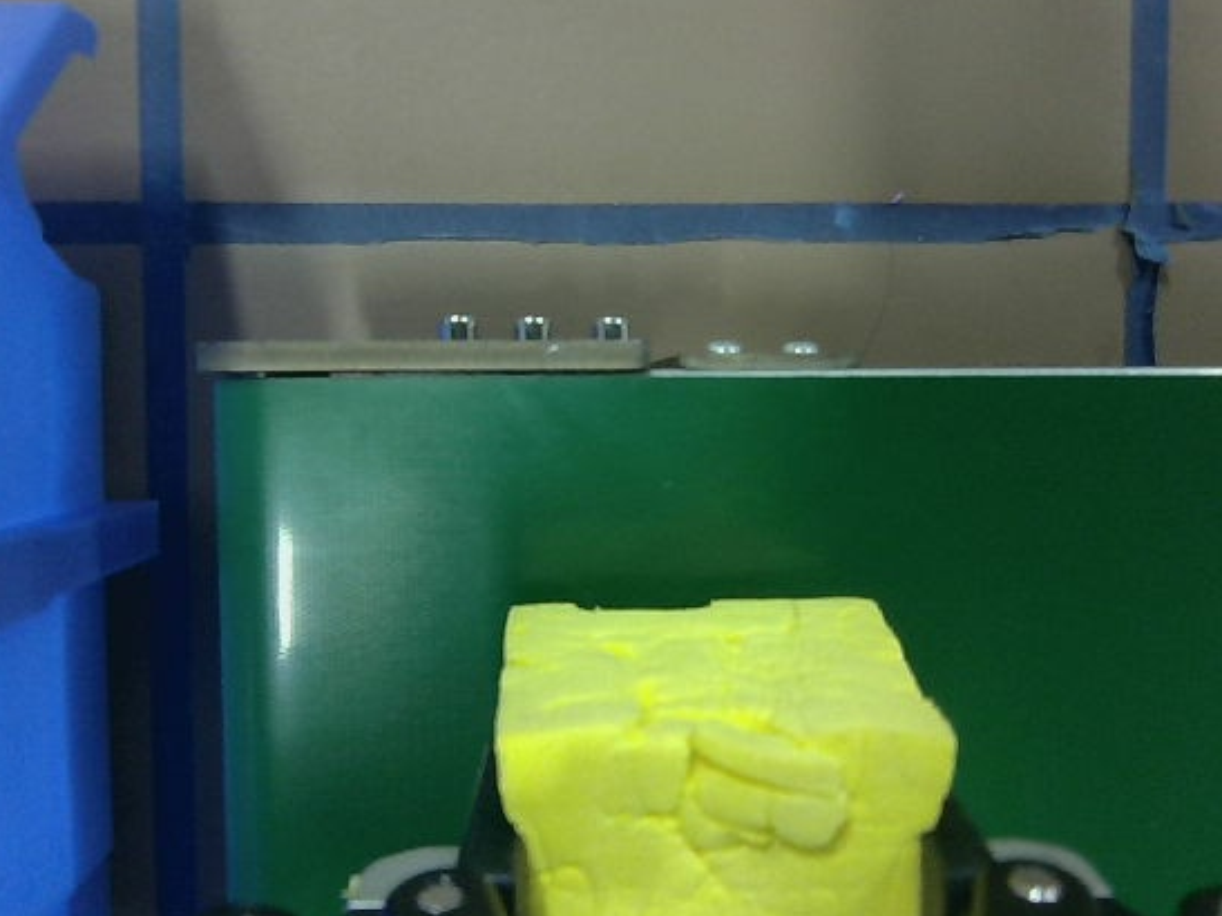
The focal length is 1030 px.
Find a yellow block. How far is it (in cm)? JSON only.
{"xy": [727, 771], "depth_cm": 12.7}
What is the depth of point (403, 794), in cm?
18.1
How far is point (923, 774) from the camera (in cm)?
12.8
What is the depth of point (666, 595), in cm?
18.1
